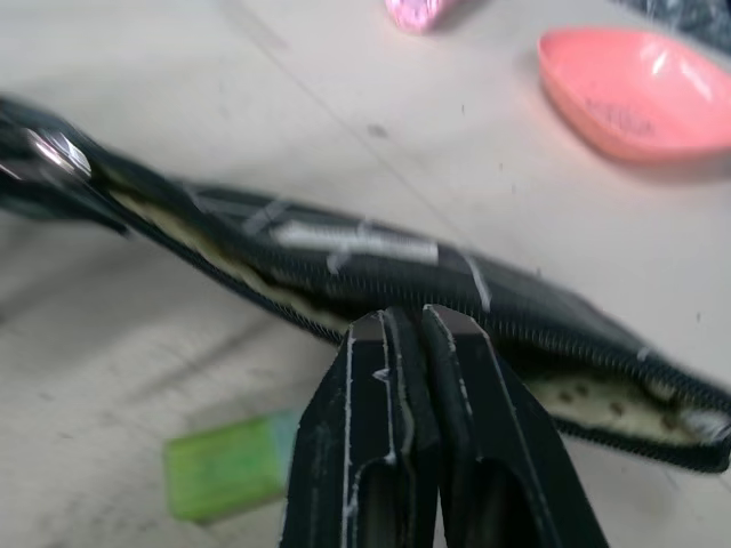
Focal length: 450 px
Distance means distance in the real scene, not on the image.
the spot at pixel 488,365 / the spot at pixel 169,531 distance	13.2 centimetres
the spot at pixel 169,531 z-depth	14.5 centimetres
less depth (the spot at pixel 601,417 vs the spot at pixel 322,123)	the spot at pixel 601,417
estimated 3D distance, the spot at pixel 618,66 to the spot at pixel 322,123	23.7 centimetres
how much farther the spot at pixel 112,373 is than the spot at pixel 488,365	10.5 centimetres
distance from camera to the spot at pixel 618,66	33.9 centimetres
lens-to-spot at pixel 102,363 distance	17.4 centimetres
